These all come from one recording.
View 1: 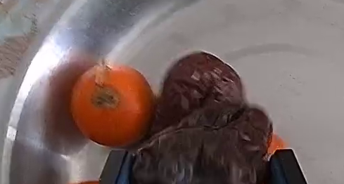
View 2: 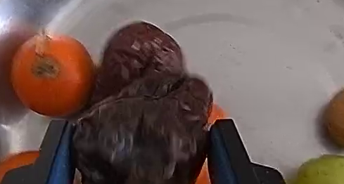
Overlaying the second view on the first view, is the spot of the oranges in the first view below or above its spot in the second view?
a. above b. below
b.
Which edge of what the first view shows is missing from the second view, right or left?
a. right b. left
b.
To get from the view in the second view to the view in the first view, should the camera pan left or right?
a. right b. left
b.
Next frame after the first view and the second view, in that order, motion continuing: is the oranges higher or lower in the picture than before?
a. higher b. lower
a.
